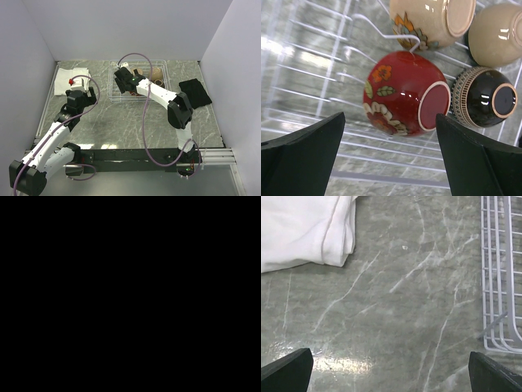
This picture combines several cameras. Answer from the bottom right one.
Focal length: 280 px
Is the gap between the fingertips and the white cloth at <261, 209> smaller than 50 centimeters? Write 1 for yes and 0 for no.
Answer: 1
